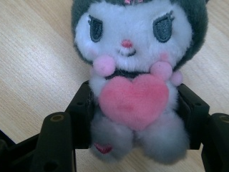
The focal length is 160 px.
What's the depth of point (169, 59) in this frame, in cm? Around 7.2 cm.
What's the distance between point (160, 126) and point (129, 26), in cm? Around 4.7 cm.
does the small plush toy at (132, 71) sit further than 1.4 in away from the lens Yes.
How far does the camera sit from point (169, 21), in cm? Around 6.7 cm.
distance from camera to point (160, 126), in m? Around 0.071 m.
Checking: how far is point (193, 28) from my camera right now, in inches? Around 2.7 in.
